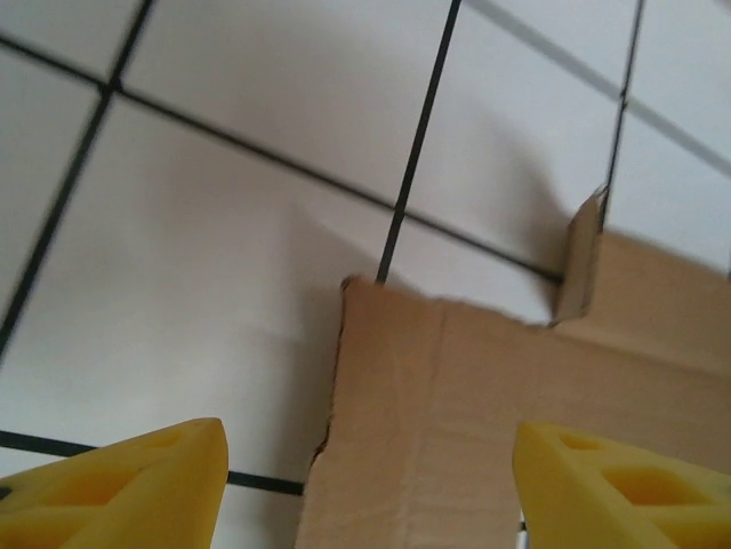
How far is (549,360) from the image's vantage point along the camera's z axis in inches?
7.44

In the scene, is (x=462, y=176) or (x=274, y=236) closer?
(x=274, y=236)

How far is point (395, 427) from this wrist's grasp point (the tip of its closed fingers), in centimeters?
6.9

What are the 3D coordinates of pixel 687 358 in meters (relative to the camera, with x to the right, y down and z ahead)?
(0.162, 0.041, 0.223)

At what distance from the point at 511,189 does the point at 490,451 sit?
0.105m

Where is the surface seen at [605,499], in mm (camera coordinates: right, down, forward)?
(34, 31, 62)

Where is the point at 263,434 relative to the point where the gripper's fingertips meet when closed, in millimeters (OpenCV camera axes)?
(-33, 15, 48)

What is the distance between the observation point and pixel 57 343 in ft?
0.402

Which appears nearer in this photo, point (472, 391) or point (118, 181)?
point (118, 181)

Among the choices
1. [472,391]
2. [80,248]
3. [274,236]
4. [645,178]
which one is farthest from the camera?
[645,178]

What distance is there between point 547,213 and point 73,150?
176mm

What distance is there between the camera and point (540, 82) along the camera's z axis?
0.199m

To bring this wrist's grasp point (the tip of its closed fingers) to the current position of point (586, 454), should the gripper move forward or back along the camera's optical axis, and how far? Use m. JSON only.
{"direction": "back", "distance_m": 0.019}

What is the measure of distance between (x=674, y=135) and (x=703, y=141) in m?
0.024

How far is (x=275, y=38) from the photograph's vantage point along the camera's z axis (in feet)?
0.503

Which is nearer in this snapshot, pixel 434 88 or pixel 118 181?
pixel 118 181

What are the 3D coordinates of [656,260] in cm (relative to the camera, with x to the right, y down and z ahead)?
(14.4, -0.8, 22.0)

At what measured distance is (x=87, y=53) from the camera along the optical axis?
131mm

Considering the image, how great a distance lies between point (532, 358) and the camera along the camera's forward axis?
18.5 cm

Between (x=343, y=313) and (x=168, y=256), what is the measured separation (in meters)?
0.058

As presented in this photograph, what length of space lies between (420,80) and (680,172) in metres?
0.155

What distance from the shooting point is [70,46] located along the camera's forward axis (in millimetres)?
129

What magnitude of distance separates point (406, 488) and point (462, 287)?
7.6 cm

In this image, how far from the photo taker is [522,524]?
17.7 cm

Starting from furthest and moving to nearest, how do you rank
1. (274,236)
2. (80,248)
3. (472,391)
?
(472,391)
(274,236)
(80,248)

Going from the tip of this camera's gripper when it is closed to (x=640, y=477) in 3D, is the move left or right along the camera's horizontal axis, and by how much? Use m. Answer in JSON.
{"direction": "right", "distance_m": 0.043}

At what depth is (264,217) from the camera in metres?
0.147
